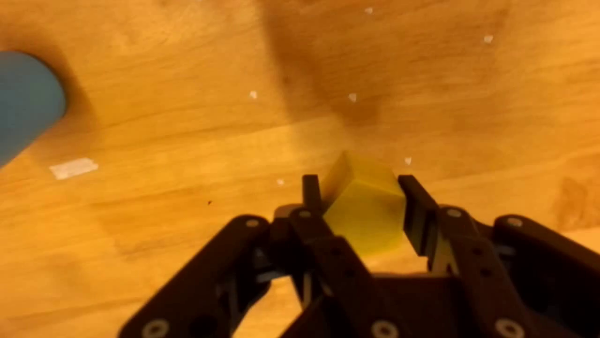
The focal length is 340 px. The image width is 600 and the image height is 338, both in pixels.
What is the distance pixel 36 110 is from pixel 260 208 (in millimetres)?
171

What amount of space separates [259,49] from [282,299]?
24.1 cm

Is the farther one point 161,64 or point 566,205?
point 566,205

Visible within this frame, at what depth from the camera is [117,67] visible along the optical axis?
0.801ft

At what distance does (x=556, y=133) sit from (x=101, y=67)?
327 millimetres

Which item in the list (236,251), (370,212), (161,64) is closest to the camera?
(236,251)

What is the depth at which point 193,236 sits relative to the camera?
312 mm

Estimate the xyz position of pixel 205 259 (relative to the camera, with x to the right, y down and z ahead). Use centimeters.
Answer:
(-2.7, 2.5, 9.8)

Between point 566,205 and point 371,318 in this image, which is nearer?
point 371,318

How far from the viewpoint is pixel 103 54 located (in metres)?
0.240

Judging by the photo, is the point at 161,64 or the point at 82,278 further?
the point at 82,278

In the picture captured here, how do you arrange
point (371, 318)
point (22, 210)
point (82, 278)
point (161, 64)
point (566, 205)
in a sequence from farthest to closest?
1. point (82, 278)
2. point (22, 210)
3. point (566, 205)
4. point (161, 64)
5. point (371, 318)

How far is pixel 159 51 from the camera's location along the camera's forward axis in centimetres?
23.7

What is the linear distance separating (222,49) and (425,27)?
0.134 m

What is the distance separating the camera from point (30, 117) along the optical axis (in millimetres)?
219

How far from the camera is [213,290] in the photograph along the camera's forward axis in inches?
3.40

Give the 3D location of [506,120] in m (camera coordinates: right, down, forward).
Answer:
(0.146, -0.035, 0.243)

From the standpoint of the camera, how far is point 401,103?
24.2cm

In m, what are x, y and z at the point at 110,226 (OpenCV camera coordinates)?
(-0.172, 0.050, 0.311)

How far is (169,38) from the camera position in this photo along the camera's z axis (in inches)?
9.14

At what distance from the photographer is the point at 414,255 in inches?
12.22

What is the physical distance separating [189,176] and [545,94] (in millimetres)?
268

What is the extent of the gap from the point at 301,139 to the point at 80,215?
211mm
